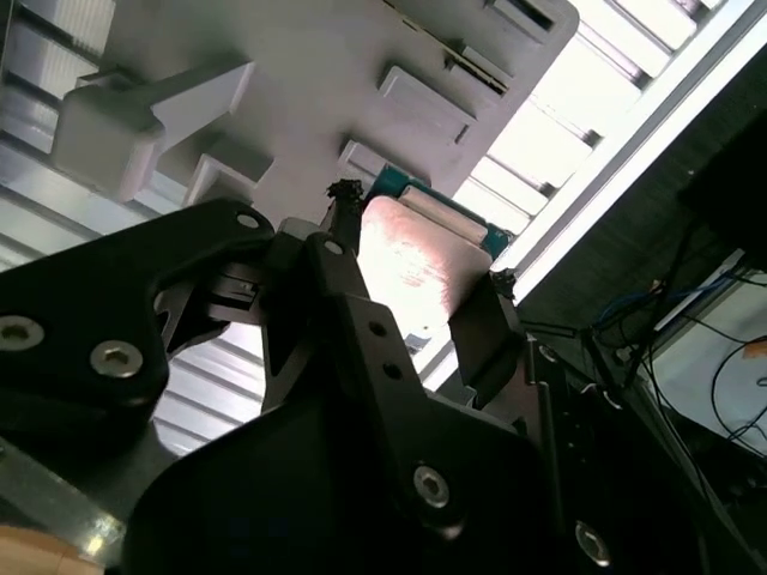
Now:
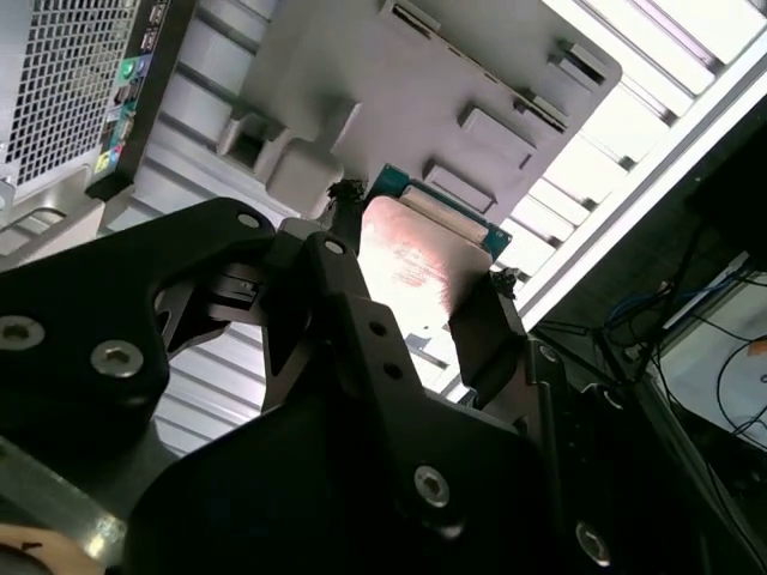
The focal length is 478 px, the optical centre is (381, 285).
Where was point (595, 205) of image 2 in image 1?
[554, 190]
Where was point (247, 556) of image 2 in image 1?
on the gripper
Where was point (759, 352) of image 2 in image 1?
[755, 355]
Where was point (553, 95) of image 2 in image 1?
[493, 49]
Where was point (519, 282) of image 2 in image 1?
hidden
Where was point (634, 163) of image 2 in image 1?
[600, 138]
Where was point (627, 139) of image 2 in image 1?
[590, 107]
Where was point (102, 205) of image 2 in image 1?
out of view
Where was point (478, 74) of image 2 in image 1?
[397, 23]
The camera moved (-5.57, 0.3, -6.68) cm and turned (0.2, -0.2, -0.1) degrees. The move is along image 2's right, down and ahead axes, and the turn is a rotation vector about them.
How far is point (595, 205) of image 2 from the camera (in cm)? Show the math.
In image 1: (554, 190)
Lens distortion: small
Without the rotation = (554, 190) rotated by (-0.2, 0.2, 0.1) degrees = (556, 192)
Parallax in x = 556 - 595 = -39 px
Pixels from centre = 556 - 381 = 175 px
Depth = (focal length * move right - pixels from centre * move ahead) / parallax = (478 * (-5.57) - 175 * (-6.68)) / (-39) = (-2662.46 - (-1169)) / (-39) = -1493.46 / (-39) = 38.3 cm
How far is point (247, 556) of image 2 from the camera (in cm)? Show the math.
In image 1: it moves with the camera, so can't triangulate
Depth by eye ≈ 5.3 cm
